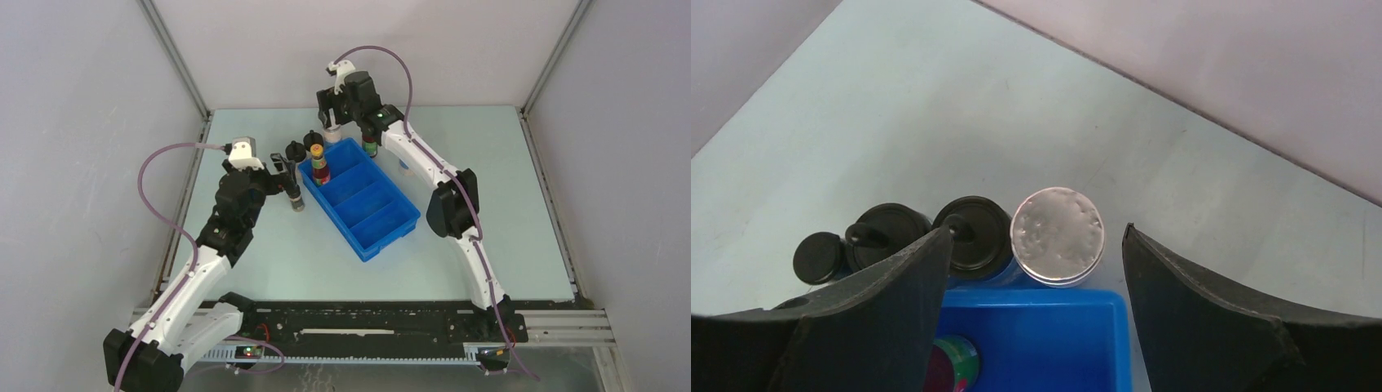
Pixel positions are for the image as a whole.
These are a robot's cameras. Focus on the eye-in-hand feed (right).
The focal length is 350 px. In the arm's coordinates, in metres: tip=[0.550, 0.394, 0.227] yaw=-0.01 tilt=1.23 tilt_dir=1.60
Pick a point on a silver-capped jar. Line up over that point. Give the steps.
Silver-capped jar: pixel (1057, 236)
Spot straight below the gripper: (1048, 258)
Gap right in the picture ≈ 0.006 m
Gap up in the picture ≈ 0.013 m
Picture right, in the arm's axes = (cos(yaw), sin(yaw)) = (cos(-0.01), sin(-0.01)) = (1.000, -0.010)
Picture up, in the arm's axes = (-sin(yaw), cos(yaw)) = (0.010, 1.000)
Move = gap right × picture right + gap up × picture up = 0.006 × (1.000, -0.010) + 0.013 × (0.010, 1.000) = (0.006, 0.013) m
Goal = tip + move = (0.550, 0.394) + (0.006, 0.013) = (0.556, 0.407) m
Distance to move = √(0.006² + 0.013²) = 0.014 m
Lined up before moving (within 0.02 m)? 0.014 < 0.02, so yes
